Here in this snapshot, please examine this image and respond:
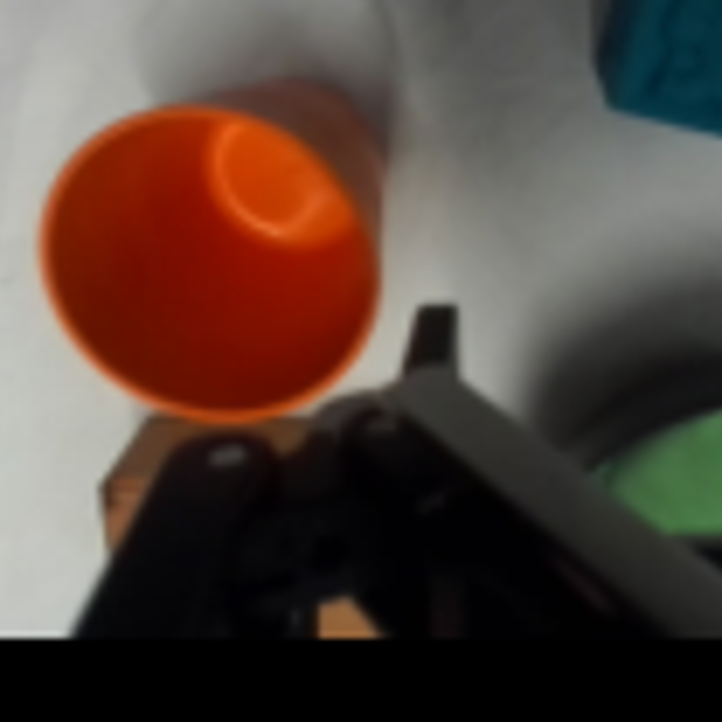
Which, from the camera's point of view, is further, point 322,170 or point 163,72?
point 163,72

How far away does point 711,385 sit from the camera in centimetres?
23.5

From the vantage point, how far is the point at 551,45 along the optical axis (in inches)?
9.28

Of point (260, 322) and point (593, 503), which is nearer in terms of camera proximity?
point (593, 503)

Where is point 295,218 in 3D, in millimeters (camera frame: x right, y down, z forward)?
(-21, -46, 275)

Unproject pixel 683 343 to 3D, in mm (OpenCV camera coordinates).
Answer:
(109, -5, 276)

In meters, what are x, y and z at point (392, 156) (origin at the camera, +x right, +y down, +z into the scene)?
(0.009, -0.064, 0.262)

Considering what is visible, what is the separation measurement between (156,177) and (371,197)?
0.225ft

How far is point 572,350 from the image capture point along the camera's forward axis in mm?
285

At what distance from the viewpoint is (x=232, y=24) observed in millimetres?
251

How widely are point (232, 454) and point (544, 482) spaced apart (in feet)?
0.132

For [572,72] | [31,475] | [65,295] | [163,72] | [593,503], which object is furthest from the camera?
[31,475]

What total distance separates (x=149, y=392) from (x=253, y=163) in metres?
0.085

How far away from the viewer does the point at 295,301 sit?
256 millimetres

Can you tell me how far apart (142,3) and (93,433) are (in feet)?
0.512

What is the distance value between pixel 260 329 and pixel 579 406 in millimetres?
118

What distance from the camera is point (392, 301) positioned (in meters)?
0.287

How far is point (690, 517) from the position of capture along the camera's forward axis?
27.3 cm

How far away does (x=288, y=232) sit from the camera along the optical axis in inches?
10.91

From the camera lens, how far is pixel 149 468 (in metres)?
0.298

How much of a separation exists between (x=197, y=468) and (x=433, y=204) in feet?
0.575

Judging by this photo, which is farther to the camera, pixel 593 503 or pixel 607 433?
pixel 607 433

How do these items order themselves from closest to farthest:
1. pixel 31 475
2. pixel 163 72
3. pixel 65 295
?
pixel 65 295 → pixel 163 72 → pixel 31 475
